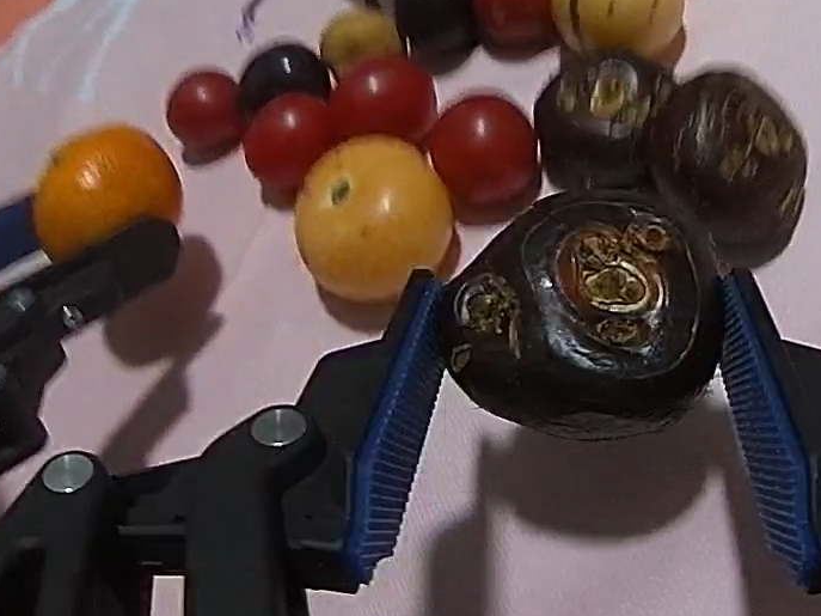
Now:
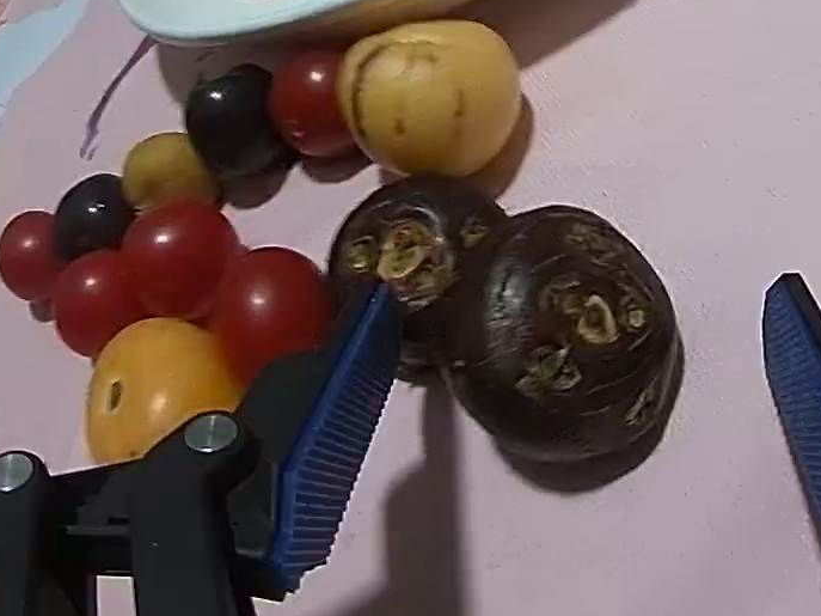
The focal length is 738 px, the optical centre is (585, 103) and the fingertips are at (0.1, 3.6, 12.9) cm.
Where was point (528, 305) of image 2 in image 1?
[726, 116]
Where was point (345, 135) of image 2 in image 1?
[545, 21]
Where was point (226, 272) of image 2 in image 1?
[432, 114]
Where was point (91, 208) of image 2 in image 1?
[284, 65]
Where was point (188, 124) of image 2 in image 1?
[392, 5]
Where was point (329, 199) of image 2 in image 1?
[512, 74]
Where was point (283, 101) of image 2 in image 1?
out of view
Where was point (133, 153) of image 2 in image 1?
[334, 23]
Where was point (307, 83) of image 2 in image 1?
out of view
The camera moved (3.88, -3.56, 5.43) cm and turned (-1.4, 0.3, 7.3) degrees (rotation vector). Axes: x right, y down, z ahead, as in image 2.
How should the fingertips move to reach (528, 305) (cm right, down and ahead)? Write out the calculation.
In image 1: (726, 116)
Lens distortion: small
Corrected for the turn = (726, 116) rotated by (1.4, -0.3, -7.3) degrees = (721, 80)
Disparity in y = 80 - 305 = -225 px
Pixels from centre = 80 - 103 = -23 px
Depth = (focal length × move down - pixels from centre × move ahead) / disparity = (738 × (-3.56) - (-23) × 5.43) / (-225) = (-2627.28 - (-124.89)) / (-225) = -2502.39 / (-225) = 11.1 cm
Right of the camera = (x - centre x) × depth / focal length = (528 - 585) × 11.1 / 738 = -0.9 cm
Down from the camera = (y - centre y) × depth / focal length = (305 - 103) × 11.1 / 738 = 3.0 cm
From the fingertips = (right, down, depth) - fingertips = (-0.9, 3.0, 11.1) - (0.1, 3.6, 12.9) = (-1.0, -0.6, -1.8) cm
Would closing now pinch that exact spot? yes
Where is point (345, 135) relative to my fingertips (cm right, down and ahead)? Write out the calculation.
In image 1: (545, 21)
Lens distortion: small
Corrected for the turn = (545, 21) rotated by (1.4, -0.3, -7.3) degrees = (530, 9)
Disparity in x = 530 - 345 = 185 px
Pixels from centre = 530 - 585 = -55 px
Depth = (focal length × move right - pixels from centre × move ahead) / disparity = (738 × 3.88 - (-55) × 5.43) / 185 = (2863.44 - (-298.65)) / 185 = 3162.09 / 185 = 17.1 cm
Right of the camera ≈ -5.8 cm
Down from the camera ≈ 0.8 cm
From the fingertips = (right, down, depth) - fingertips = (-5.8, 0.8, 17.1) - (0.1, 3.6, 12.9) = (-5.9, -2.8, 4.2) cm
Would closing now pinch that exact spot? no
